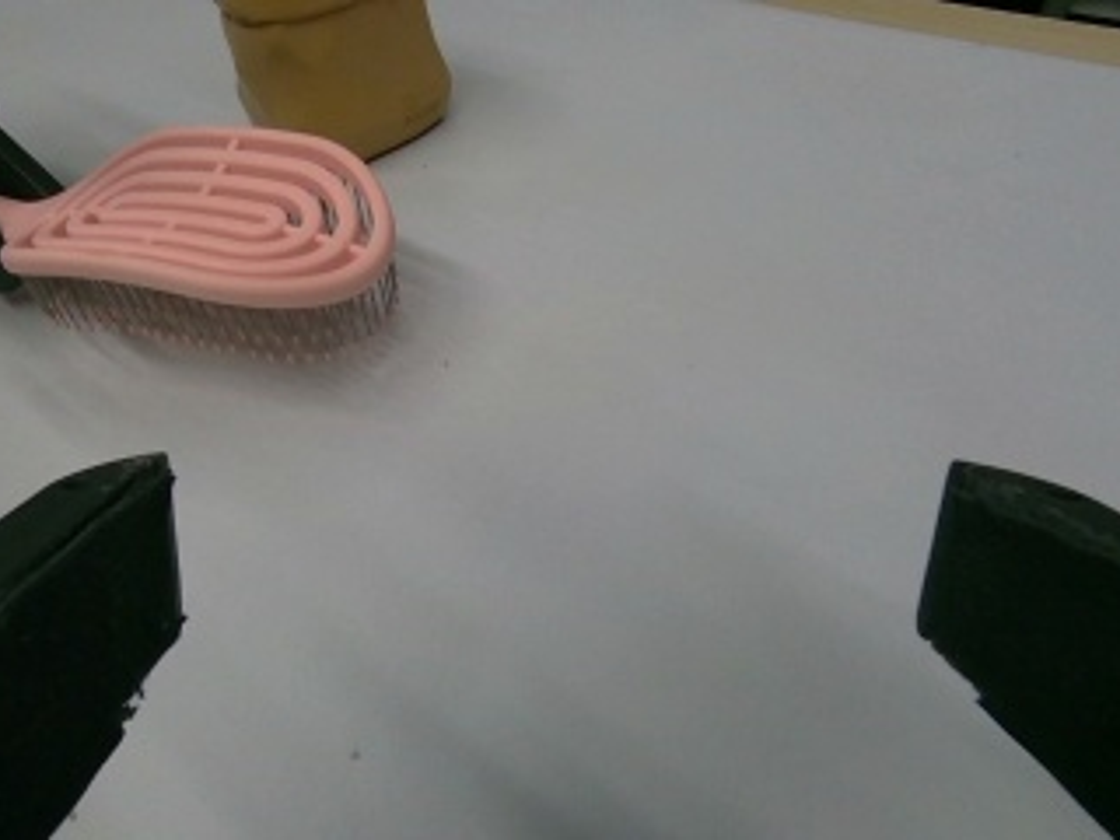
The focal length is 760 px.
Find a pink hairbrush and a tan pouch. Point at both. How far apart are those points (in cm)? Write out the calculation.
Pink hairbrush: at (218, 243), depth: about 21.5 cm
Tan pouch: at (341, 68), depth: about 27.3 cm
Gap in the image plane: about 8.1 cm
Depth gap = 27.3 - 21.5 = 5.8 cm
Straight-line distance = sqrt(gap in the image plane^2 + depth gap^2) = sqrt(8.1^2 + 5.8^2) = 10.0 cm
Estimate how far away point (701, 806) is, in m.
0.139
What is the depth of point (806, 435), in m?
0.193
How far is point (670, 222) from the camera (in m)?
0.260
